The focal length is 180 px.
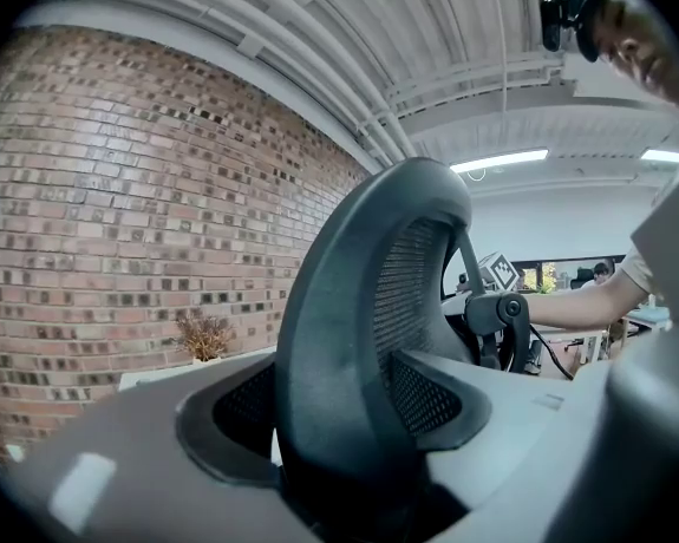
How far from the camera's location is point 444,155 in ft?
7.420

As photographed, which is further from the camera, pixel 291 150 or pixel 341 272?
pixel 291 150

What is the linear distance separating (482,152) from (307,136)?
2.714 metres

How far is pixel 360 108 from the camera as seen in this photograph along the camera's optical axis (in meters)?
1.149

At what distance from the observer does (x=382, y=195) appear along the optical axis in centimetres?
7.4

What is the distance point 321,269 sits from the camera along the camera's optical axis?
6.6 centimetres

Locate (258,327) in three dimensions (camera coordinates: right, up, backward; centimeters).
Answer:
(-42.3, -29.3, -85.9)

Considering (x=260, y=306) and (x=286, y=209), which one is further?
(x=286, y=209)

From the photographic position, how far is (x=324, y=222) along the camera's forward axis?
1290 mm

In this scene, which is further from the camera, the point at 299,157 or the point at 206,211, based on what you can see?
the point at 299,157

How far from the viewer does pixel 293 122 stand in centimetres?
105.6

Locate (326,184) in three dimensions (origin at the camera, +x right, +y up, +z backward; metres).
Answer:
(-0.103, 0.692, -1.330)

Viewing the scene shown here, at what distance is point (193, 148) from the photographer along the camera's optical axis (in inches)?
22.82

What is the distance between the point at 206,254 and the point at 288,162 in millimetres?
779

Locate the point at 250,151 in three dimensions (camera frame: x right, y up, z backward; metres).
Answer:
(-0.494, 0.670, -0.822)

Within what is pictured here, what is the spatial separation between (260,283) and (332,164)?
3.842ft

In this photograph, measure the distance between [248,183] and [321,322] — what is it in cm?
101.7

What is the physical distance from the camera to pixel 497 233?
250.6 centimetres

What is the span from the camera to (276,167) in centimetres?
96.3

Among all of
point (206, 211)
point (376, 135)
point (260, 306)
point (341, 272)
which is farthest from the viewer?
point (376, 135)

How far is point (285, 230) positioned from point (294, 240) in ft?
0.279

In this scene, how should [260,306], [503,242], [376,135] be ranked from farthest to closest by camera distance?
[503,242] → [376,135] → [260,306]

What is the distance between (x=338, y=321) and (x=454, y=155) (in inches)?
132.19
